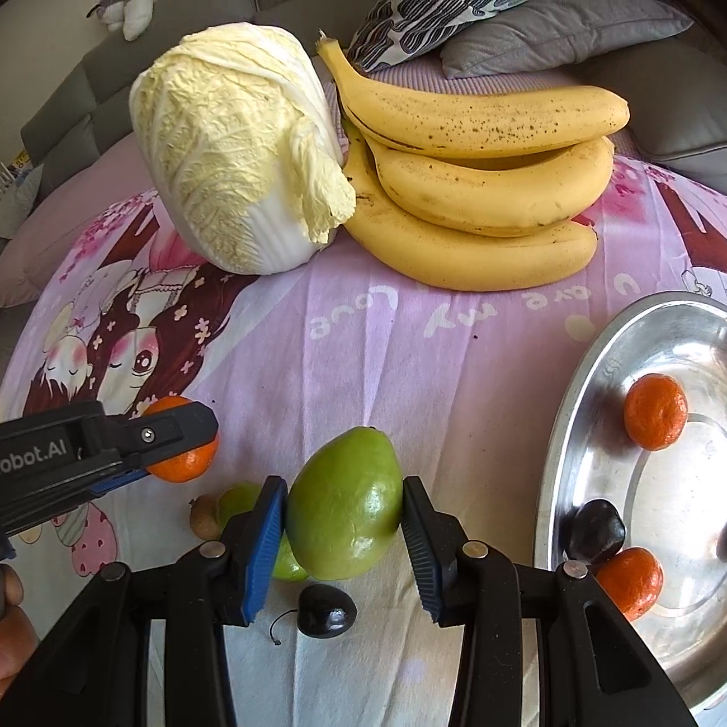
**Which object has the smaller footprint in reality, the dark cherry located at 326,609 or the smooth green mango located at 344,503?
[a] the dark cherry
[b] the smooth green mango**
a

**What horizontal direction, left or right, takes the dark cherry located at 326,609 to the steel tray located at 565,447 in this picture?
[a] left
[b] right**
b

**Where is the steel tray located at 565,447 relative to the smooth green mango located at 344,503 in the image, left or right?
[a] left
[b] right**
b

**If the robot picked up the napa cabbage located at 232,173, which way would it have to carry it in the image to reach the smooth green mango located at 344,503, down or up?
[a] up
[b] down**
b

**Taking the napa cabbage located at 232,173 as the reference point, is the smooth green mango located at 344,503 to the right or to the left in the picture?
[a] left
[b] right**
b

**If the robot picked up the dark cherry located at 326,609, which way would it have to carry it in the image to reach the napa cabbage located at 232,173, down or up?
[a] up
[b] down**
a

